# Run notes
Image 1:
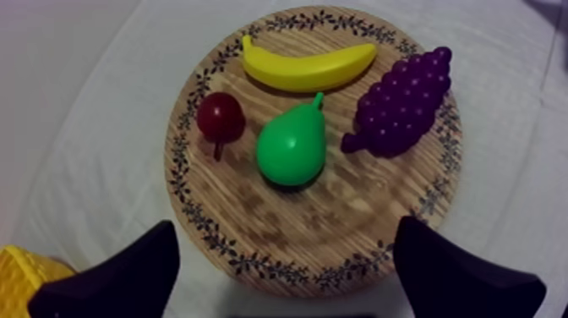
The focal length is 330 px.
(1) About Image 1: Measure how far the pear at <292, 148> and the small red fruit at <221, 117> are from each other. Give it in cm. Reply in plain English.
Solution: The distance from the pear at <292, 148> to the small red fruit at <221, 117> is 9.0 cm.
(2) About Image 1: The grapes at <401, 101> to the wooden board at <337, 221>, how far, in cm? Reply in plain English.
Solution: A string stretched from the grapes at <401, 101> to the wooden board at <337, 221> would measure 13.1 cm.
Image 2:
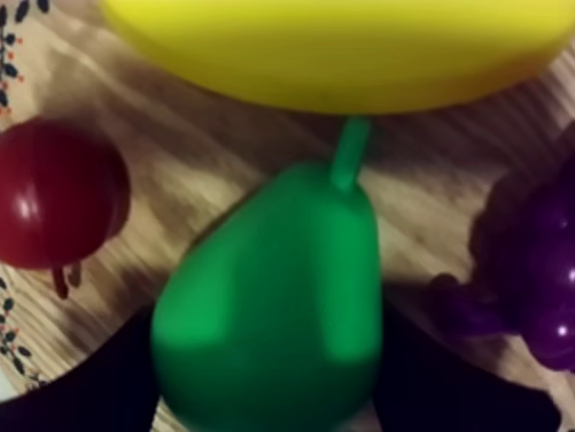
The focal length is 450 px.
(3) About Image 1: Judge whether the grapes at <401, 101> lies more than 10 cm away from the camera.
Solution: Yep
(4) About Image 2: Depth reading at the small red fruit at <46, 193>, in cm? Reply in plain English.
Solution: From the lens, the small red fruit at <46, 193> is about 11.2 cm away.
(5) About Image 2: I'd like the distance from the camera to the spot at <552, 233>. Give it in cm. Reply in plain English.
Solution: The estimated depth of the spot at <552, 233> from the camera is 9.9 cm.
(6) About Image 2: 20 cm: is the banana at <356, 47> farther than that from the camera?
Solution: Nope
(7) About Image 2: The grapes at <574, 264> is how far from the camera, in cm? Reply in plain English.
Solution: Seen from the camera, the grapes at <574, 264> lies at a depth of 9.2 cm.
